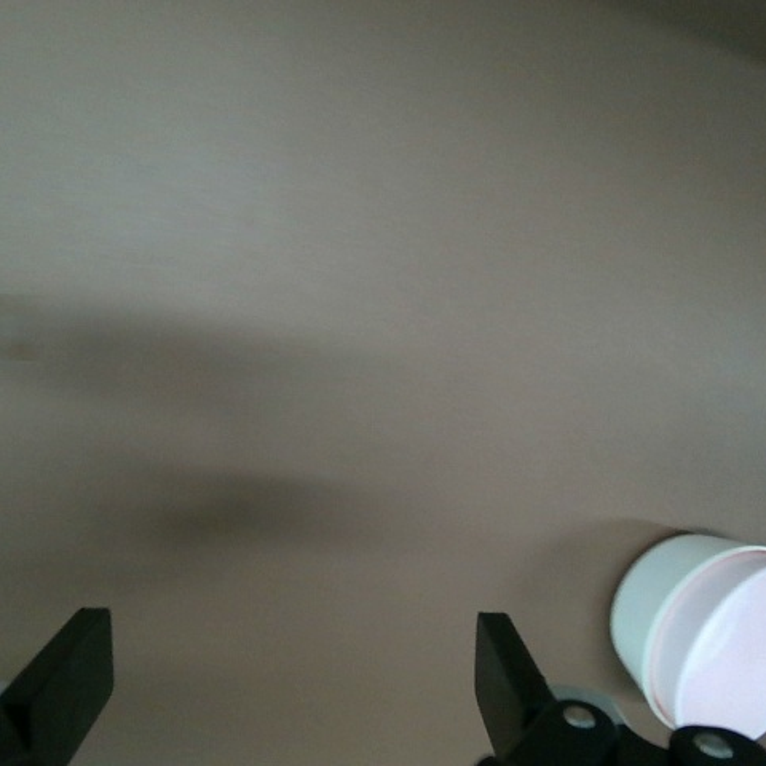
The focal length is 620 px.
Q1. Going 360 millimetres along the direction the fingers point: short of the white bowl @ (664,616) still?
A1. nope

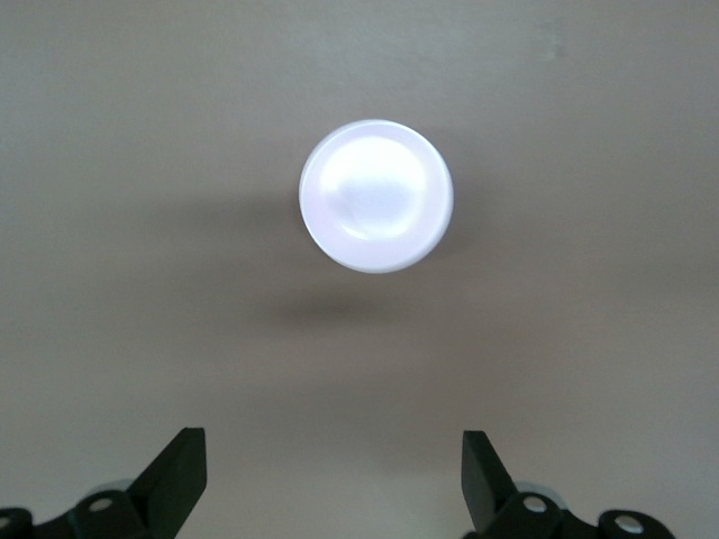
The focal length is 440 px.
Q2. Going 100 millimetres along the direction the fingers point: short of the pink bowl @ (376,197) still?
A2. yep

